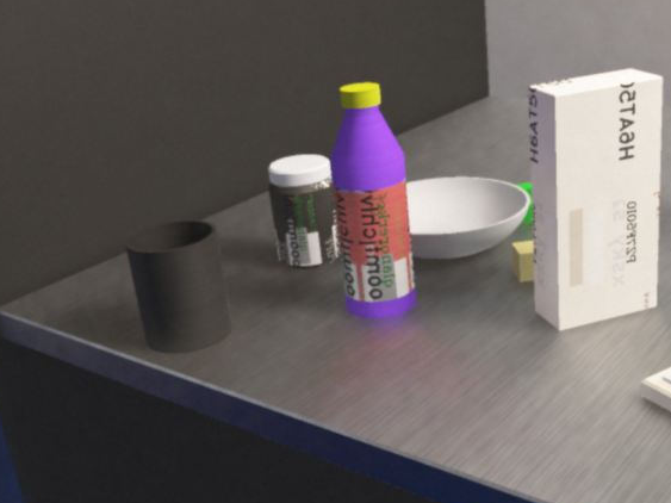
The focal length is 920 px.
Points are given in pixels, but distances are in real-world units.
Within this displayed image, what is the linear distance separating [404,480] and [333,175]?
25.7 centimetres

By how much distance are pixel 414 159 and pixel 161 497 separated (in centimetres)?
51.2

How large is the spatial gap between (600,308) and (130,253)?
14.26 inches

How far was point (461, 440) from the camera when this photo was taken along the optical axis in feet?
1.863

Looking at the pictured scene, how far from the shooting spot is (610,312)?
696 millimetres

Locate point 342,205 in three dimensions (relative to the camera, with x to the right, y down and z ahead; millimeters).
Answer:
(6, -36, 720)

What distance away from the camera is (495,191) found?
2.991 feet

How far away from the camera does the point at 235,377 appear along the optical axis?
67.9 centimetres

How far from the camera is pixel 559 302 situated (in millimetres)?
679

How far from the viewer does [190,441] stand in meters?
1.080

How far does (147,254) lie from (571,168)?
12.59 inches

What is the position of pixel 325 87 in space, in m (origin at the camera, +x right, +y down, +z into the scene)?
(-0.012, -0.208, 1.167)

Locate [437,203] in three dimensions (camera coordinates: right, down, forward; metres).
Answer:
(0.105, -0.049, 0.935)

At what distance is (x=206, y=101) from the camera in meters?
1.020

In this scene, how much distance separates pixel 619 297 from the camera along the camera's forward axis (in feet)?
2.274

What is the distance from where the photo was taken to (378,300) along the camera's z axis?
0.739m
